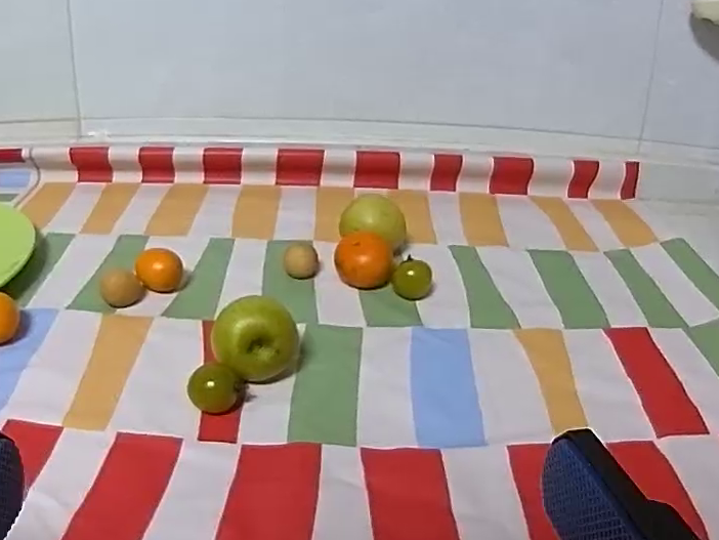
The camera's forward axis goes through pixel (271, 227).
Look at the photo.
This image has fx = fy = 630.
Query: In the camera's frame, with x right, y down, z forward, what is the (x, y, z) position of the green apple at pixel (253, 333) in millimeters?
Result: (-16, 48, 345)
